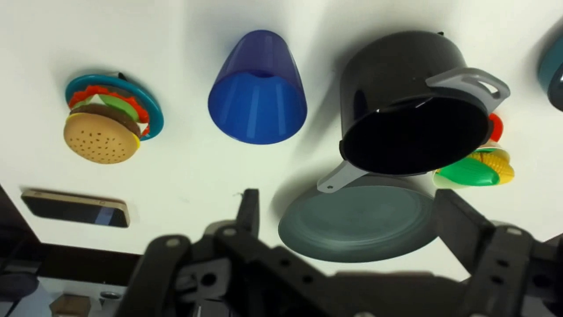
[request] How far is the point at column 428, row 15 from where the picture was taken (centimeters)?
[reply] 27.2 cm
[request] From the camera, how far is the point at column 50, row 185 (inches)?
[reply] 18.6 in
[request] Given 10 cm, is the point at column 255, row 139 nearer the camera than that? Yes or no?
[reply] no
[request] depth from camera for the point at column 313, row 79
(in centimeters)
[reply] 32.4 cm
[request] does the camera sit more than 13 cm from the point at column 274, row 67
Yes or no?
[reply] yes
